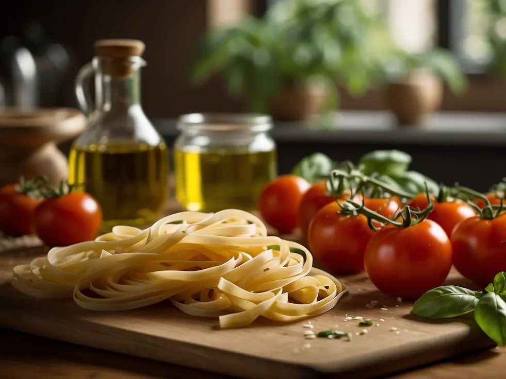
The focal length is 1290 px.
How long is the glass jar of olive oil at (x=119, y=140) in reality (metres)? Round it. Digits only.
0.2
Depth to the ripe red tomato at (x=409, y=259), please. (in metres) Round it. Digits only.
1.1
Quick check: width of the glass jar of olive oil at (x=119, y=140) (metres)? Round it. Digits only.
0.1
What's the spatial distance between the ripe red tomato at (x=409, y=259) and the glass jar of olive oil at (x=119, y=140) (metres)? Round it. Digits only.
0.4
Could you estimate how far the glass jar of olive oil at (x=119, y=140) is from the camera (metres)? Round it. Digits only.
1.3
